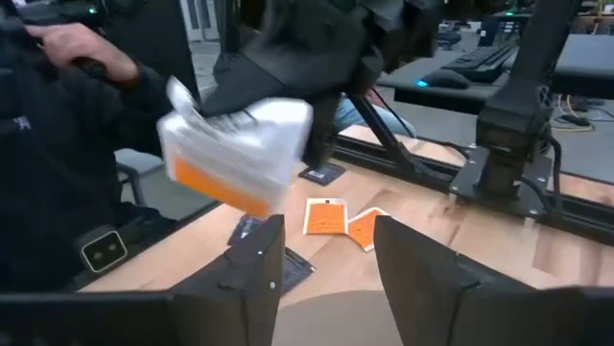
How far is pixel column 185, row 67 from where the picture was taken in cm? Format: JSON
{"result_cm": 222.3}

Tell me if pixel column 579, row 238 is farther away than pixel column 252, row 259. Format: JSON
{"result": true}

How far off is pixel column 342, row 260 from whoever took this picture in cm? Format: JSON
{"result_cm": 40.5}

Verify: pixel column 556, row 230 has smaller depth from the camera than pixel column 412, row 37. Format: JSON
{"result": false}

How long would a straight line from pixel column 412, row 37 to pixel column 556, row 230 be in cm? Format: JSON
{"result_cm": 41.1}

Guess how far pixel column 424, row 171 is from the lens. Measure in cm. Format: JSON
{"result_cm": 54.5}

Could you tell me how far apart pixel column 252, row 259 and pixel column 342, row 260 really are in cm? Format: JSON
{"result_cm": 35.2}

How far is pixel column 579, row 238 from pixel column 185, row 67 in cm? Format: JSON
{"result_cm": 234.1}

